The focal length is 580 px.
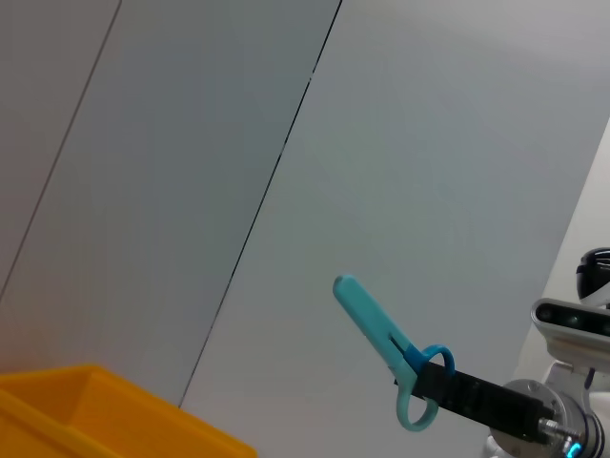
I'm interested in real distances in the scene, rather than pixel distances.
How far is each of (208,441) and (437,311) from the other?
393mm

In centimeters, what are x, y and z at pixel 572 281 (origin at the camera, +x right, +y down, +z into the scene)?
(113.9, 21.0, 243.9)

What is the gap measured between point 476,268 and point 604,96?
28.0cm

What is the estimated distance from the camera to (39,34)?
41.1 cm

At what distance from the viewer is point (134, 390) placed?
21.64 inches

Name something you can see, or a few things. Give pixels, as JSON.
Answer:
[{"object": "scissors", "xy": [391, 349]}]

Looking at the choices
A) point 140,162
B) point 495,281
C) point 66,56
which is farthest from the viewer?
point 495,281

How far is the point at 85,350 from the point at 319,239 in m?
0.36

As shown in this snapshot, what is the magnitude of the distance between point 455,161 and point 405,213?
0.321 feet

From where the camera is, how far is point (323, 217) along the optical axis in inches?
33.22

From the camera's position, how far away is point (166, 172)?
2.015ft

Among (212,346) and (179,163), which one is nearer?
(179,163)

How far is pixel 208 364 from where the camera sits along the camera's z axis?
34.00 inches

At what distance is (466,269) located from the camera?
0.79 meters

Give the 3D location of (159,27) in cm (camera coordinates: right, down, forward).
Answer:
(-12.4, -18.3, 52.2)

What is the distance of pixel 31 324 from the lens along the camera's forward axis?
1.682 ft

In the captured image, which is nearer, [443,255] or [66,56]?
[66,56]

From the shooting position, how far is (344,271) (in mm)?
829
